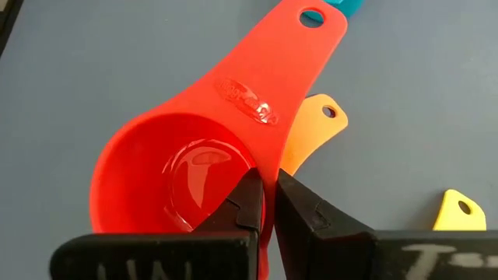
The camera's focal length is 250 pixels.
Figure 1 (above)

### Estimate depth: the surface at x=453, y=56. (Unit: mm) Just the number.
206

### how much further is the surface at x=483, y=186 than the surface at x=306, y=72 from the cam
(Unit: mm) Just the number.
53

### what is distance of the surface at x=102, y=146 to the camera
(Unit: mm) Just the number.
190

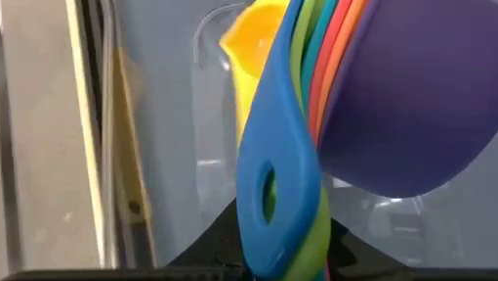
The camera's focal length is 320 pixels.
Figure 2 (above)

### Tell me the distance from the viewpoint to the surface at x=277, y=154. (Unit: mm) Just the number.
67

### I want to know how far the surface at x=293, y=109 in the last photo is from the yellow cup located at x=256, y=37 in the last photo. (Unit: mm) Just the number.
131

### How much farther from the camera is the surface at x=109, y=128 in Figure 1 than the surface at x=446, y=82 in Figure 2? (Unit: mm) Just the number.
97

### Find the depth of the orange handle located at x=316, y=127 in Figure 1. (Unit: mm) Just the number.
180

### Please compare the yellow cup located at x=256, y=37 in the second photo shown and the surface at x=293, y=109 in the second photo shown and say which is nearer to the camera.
surface at x=293, y=109 in the second photo shown

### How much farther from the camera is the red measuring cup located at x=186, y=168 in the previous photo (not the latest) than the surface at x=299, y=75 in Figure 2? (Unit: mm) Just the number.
58

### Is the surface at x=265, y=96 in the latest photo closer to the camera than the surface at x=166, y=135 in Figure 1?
Yes.

